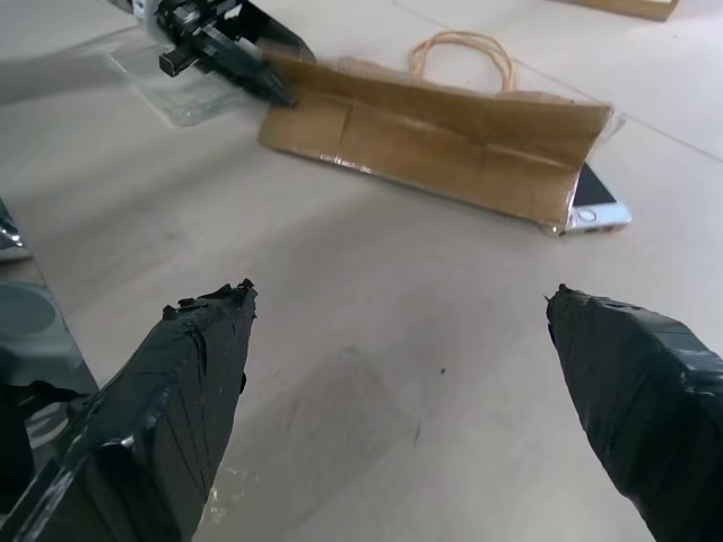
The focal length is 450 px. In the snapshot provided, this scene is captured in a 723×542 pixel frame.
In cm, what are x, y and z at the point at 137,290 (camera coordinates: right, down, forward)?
(-11.0, 1.0, 22.3)

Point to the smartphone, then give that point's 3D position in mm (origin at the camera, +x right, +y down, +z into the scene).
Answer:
(595,210), at (134, -33, 247)

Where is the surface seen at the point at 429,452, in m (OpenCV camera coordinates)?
(0.028, 0.070, 0.170)

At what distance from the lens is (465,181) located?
25.8 cm

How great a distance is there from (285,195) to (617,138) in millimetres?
222

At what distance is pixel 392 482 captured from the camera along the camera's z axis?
0.163m

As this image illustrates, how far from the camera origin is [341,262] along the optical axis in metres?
0.232

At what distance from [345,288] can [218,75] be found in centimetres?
21.6

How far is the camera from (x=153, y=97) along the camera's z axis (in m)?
0.337

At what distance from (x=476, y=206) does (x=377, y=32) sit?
0.241 meters

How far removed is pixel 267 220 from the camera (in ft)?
0.832

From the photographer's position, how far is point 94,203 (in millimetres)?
266

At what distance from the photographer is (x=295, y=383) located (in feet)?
0.622

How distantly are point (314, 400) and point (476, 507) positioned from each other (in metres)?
0.073

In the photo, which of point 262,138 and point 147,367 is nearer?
point 147,367

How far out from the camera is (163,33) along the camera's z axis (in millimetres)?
307

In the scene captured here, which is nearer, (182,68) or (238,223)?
(238,223)
